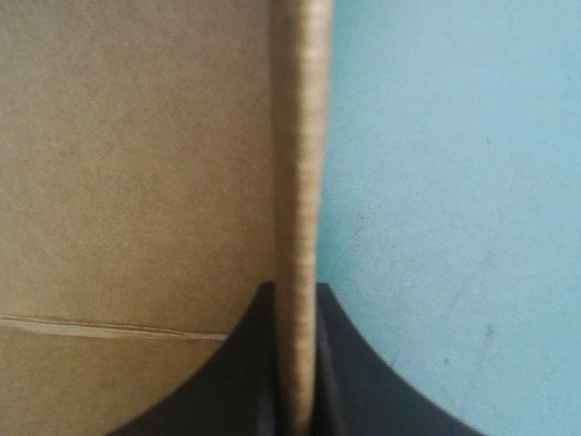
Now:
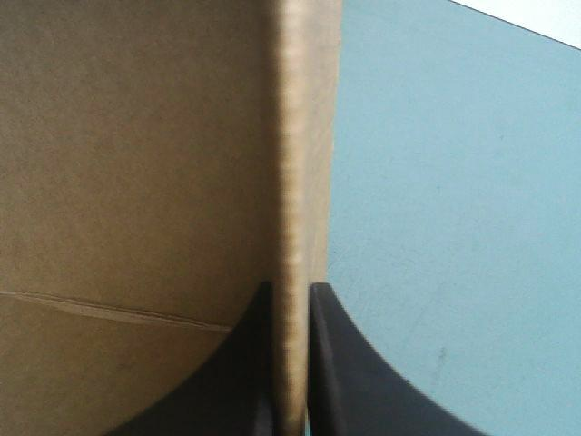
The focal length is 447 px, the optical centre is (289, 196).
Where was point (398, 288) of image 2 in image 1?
[437, 256]
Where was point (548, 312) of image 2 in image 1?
out of view
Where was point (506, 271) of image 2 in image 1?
[571, 236]
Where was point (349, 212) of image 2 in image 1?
[380, 173]
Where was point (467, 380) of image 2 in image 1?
[518, 361]
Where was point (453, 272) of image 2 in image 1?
[504, 239]
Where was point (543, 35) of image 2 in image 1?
out of view
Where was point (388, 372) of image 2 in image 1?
on the gripper
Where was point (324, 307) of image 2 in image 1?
on the gripper
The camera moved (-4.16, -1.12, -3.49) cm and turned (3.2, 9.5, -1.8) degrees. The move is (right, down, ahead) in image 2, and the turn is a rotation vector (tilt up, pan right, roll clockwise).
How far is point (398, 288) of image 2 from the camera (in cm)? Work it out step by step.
Same point in image 1: (437, 256)
Lens distortion: small
With the camera's turn undone = (437, 256) rotated by (-3.2, -9.5, 1.8) degrees = (357, 282)
Disparity in x = 357 - 398 = -41 px
Pixels from centre = 357 - 289 = 68 px
Depth = (focal length · move right - pixels from centre · move ahead) / disparity = (447 · (-4.16) - 68 · (-3.49)) / (-41) = (-1859.52 - (-237.32)) / (-41) = -1622.2 / (-41) = 39.6 cm
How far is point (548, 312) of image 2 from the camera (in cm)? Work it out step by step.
Same point in image 1: out of view, so can't triangulate
Estimated depth ≈ 39.6 cm
